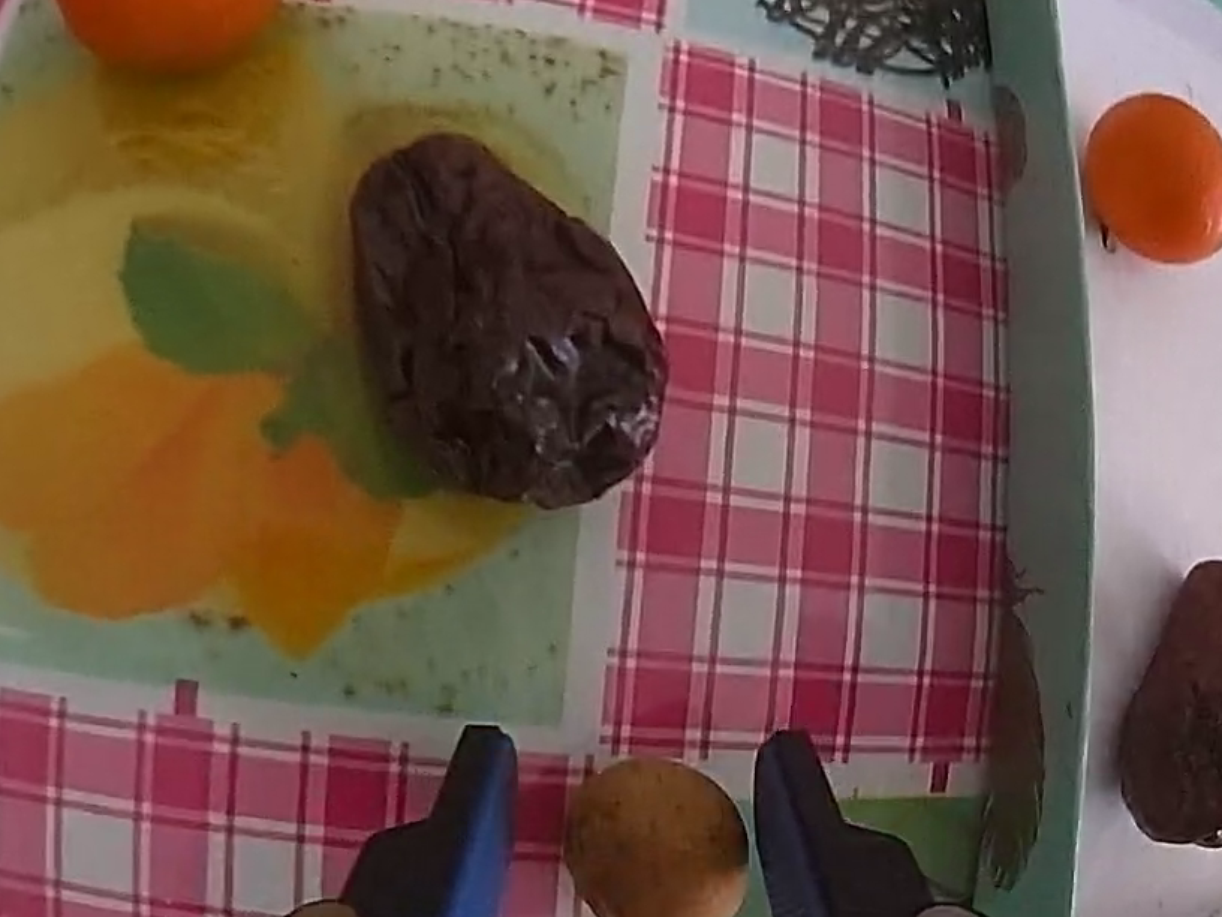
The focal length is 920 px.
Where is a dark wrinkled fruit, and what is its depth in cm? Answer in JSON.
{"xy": [515, 357], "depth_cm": 10.7}
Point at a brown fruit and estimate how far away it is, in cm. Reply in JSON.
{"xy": [656, 851], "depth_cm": 11.4}
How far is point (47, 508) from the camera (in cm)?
11.7
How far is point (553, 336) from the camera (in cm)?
10.7
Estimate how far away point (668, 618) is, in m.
0.140
